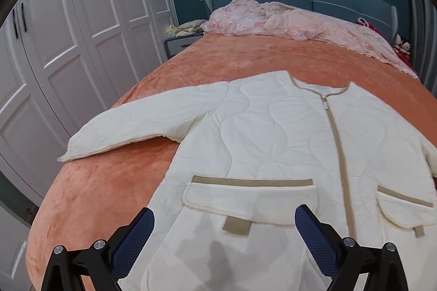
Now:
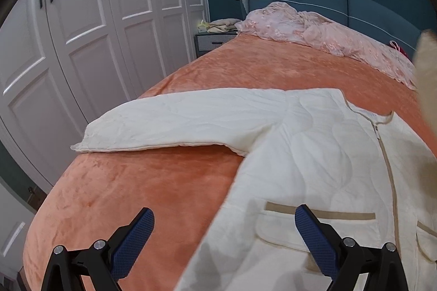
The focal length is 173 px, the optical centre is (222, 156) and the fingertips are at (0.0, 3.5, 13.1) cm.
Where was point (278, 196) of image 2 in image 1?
[204, 170]
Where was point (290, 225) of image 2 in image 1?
[212, 193]
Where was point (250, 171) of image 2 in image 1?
[182, 153]
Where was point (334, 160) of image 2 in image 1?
[266, 135]
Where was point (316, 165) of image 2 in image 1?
[245, 141]
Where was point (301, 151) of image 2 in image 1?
[230, 131]
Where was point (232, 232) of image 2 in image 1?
[165, 202]
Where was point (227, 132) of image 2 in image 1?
[166, 125]
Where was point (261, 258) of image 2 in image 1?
[187, 222]
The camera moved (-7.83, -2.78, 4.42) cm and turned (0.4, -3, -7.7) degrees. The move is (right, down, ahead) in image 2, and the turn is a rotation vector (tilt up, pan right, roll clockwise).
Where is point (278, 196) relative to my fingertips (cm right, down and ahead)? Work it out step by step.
Same point in image 1: (204, 170)
Lens distortion: small
With the camera's turn undone = (204, 170) rotated by (-0.4, 3, 7.7) degrees = (211, 169)
Disparity in x = 211 - 278 = -67 px
Pixels from centre = 211 - 222 = -11 px
Depth = (focal length * move right - pixels from centre * move ahead) / disparity = (173 * (-7.83) - (-11) * 4.42) / (-67) = (-1354.59 - (-48.62)) / (-67) = -1305.97 / (-67) = 19.5 cm
Right of the camera ≈ 6.6 cm
Down from the camera ≈ 4.8 cm
From the fingertips = (right, down, depth) - fingertips = (6.6, 4.8, 19.5) - (0.0, 3.5, 13.1) = (6.6, 1.3, 6.4) cm
Between the fingers? no
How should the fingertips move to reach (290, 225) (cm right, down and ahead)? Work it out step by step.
Same point in image 1: (212, 193)
Lens distortion: too large to triangulate
Depth by eye ≈ 16.1 cm
Right of the camera ≈ 7.0 cm
Down from the camera ≈ 7.2 cm
From the fingertips = (right, down, depth) - fingertips = (7.0, 7.2, 16.1) - (0.0, 3.5, 13.1) = (7.0, 3.7, 3.0) cm
Between the fingers? no
